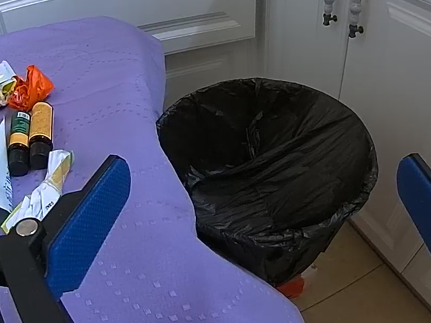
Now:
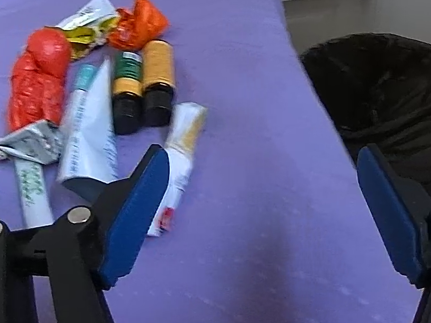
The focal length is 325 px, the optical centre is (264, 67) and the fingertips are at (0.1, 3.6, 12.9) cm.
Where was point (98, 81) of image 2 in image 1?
out of view
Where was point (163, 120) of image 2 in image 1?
[43, 164]
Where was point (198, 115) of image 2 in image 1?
[65, 159]
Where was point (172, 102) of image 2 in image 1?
[49, 150]
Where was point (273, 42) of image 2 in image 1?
[132, 98]
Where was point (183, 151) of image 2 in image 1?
[53, 186]
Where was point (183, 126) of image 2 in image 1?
[54, 167]
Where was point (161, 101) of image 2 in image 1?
[41, 149]
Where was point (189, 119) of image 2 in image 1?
[58, 162]
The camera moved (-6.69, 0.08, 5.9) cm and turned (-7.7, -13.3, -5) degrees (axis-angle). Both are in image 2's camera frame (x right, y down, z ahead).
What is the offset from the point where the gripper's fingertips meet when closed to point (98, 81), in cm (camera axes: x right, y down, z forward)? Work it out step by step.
Match in image 1: out of view, so can't triangulate
Depth by eye ≈ 19.1 cm
Right of the camera ≈ -10.8 cm
Down from the camera ≈ 0.9 cm
Offset = (right, down, depth) - fingertips = (-10.8, 0.9, 19.1) - (0.1, 3.6, 12.9) = (-10.9, -2.7, 6.2) cm
Between the fingers? no
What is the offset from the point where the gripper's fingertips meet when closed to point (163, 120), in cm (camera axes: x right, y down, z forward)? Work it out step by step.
Match in image 1: (43, 164)
Lens distortion: too large to triangulate
Depth by eye ≈ 19.8 cm
Right of the camera ≈ -6.5 cm
Down from the camera ≈ 3.4 cm
Offset = (right, down, depth) - fingertips = (-6.5, 3.4, 19.8) - (0.1, 3.6, 12.9) = (-6.6, -0.2, 6.9) cm
Between the fingers? no
